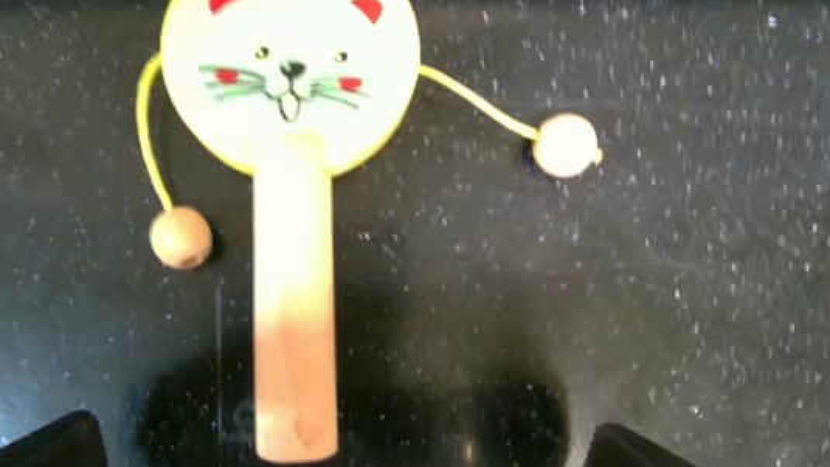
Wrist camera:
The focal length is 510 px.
Question: Check whether the rattle drum located at (293, 79) sits less than 20 centimetres away from the jaw tips.
Answer: yes

